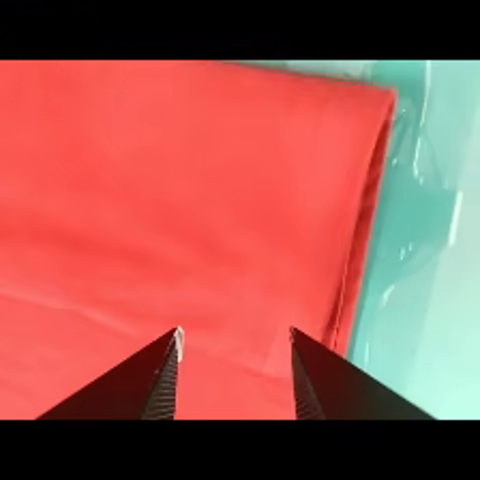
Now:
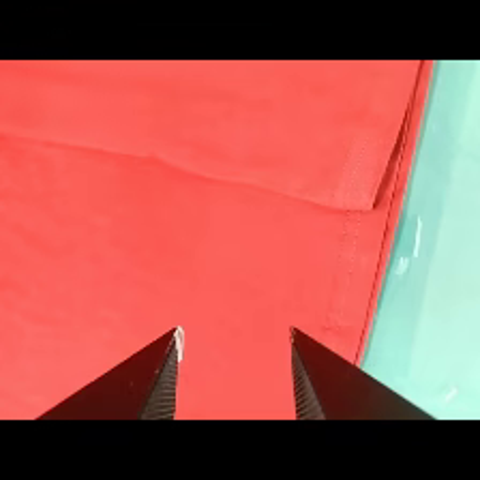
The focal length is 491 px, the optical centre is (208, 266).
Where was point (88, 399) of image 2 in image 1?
on the gripper
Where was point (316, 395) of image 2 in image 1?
on the gripper
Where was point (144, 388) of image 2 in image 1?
on the gripper
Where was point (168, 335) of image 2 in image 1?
on the gripper
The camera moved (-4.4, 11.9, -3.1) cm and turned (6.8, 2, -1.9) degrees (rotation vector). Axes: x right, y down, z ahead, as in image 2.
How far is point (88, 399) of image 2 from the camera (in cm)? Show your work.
Match in image 1: it moves with the camera, so can't triangulate
Depth: about 11.4 cm
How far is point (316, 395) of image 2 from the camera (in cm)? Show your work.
Match in image 1: it moves with the camera, so can't triangulate
Depth: about 13.0 cm
